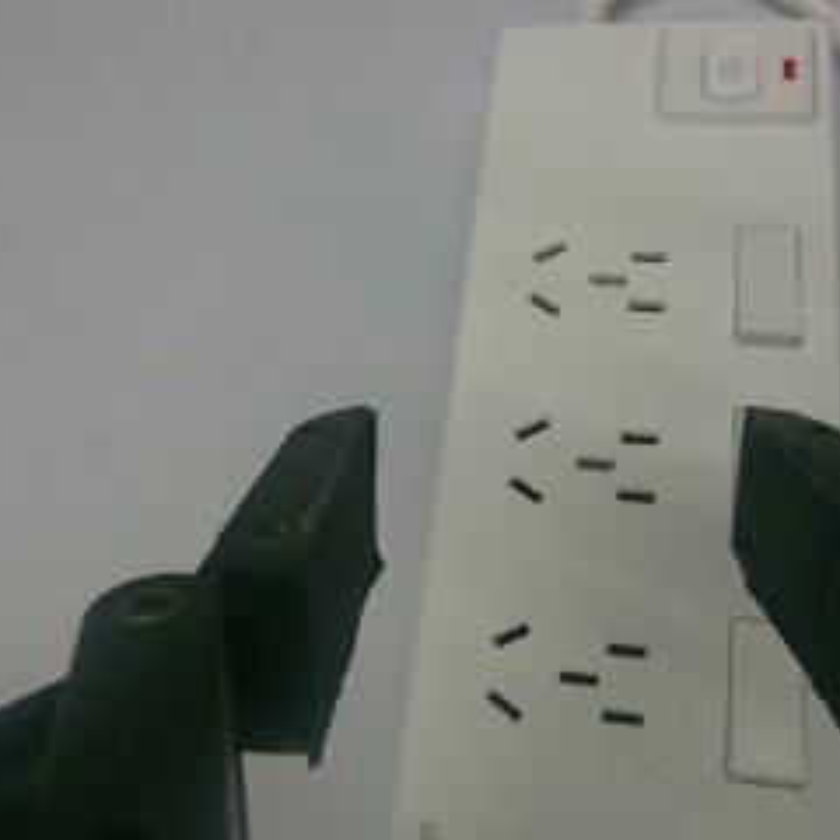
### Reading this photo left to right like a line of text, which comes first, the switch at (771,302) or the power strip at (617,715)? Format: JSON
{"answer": "the power strip"}

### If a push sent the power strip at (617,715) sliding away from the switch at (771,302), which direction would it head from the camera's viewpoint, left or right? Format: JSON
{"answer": "left"}

